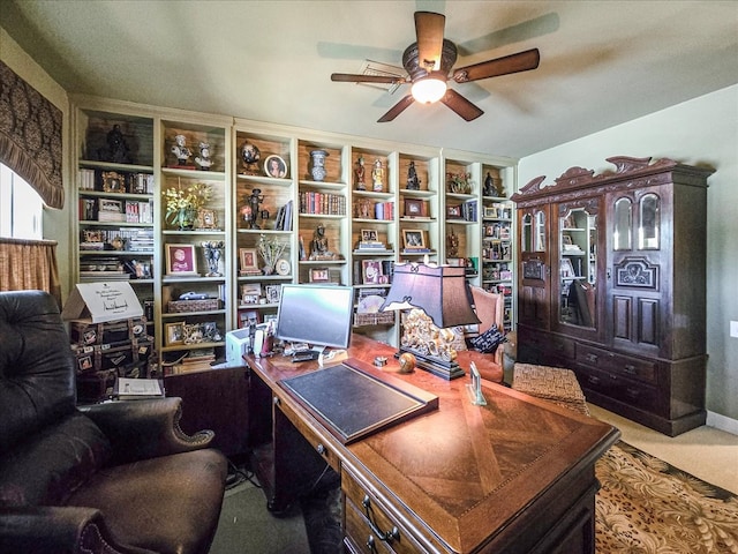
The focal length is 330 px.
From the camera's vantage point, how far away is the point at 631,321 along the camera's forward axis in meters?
2.71

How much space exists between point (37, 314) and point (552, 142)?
14.6 ft

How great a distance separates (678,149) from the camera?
9.23 feet

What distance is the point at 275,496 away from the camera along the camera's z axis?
1761 millimetres

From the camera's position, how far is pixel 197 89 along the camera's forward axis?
8.12ft

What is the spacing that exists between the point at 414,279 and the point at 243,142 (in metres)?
2.68

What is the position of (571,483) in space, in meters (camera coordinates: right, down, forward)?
(0.54, 0.55, 0.88)

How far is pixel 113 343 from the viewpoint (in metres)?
2.19

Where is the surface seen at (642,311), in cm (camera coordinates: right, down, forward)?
(218, 27, 264)

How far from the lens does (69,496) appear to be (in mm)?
1147

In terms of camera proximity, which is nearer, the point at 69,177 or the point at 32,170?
the point at 32,170

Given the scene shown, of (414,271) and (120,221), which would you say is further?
(120,221)

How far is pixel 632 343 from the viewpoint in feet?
8.86

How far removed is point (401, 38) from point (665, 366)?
2.96 m

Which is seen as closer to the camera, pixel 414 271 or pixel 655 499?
pixel 414 271

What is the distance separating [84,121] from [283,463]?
10.2 feet

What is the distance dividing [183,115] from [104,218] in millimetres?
1078

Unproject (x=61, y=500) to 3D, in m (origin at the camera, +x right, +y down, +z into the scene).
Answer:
(-1.03, 0.75, 1.11)

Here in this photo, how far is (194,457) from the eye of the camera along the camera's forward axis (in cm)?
137

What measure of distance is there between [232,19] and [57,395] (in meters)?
1.95

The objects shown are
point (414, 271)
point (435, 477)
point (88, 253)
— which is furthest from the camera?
point (88, 253)

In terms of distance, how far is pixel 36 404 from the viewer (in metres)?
1.24

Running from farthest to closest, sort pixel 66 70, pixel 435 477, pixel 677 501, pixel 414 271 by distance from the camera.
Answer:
pixel 66 70 > pixel 677 501 > pixel 414 271 > pixel 435 477
